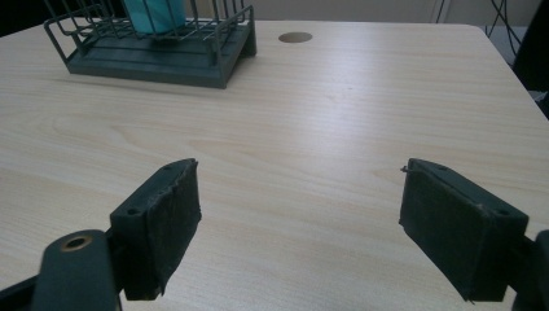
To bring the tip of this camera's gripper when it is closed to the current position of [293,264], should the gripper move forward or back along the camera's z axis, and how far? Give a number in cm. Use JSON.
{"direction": "forward", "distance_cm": 3.6}

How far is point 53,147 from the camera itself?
24.4 centimetres

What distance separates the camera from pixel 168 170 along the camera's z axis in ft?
0.285

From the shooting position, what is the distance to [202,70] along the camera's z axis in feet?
1.008

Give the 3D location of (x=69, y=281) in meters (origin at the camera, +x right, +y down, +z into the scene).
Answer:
(-0.036, 0.022, 0.049)

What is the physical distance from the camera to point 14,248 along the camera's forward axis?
16.8 cm

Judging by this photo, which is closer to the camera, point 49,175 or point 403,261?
point 403,261

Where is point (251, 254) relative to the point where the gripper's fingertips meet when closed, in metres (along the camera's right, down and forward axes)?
(-0.021, 0.048, 0.042)

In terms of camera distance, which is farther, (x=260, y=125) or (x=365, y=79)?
(x=365, y=79)

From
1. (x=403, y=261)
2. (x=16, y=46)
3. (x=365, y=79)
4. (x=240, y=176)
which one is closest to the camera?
(x=403, y=261)

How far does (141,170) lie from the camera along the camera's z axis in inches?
8.40

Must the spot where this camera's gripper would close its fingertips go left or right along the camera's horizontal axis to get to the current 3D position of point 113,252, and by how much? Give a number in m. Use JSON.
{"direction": "left", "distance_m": 0.046}

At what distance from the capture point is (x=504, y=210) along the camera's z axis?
6.4 centimetres

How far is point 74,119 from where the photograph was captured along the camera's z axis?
0.912 feet

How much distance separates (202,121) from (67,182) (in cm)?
11.4

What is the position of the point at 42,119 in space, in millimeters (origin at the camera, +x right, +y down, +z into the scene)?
(-234, -36, 282)

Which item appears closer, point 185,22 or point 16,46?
point 185,22

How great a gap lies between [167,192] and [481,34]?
0.463 metres

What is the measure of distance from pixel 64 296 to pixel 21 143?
0.285 meters

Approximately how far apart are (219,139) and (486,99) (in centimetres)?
24.5

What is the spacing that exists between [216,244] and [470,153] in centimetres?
18.9

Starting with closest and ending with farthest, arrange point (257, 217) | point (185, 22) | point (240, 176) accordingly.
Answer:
point (257, 217)
point (240, 176)
point (185, 22)

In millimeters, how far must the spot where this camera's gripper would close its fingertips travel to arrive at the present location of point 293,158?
100

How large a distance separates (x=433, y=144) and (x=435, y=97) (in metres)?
0.075

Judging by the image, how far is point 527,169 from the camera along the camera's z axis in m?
0.189

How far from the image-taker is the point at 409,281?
137mm

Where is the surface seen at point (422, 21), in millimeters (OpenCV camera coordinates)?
(730, -657, 1371)
